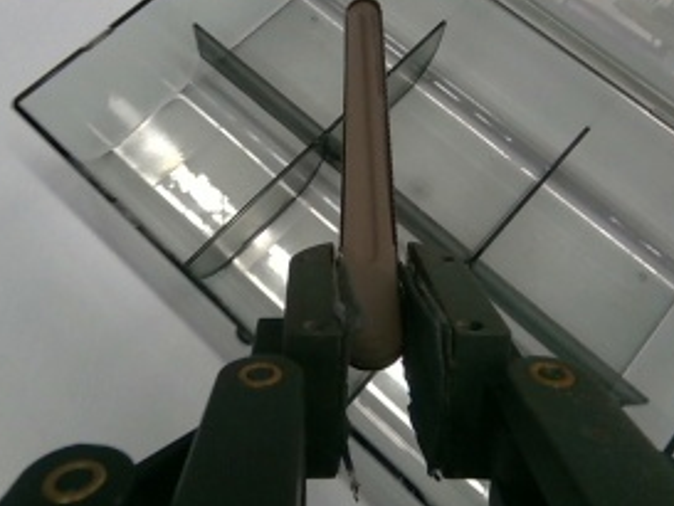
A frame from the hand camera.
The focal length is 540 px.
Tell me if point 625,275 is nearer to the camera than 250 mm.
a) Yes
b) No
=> a)
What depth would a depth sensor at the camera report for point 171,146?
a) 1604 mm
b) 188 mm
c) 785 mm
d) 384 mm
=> b)
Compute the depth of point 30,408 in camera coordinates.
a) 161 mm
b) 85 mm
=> a)
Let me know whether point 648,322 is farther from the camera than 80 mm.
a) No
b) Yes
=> b)
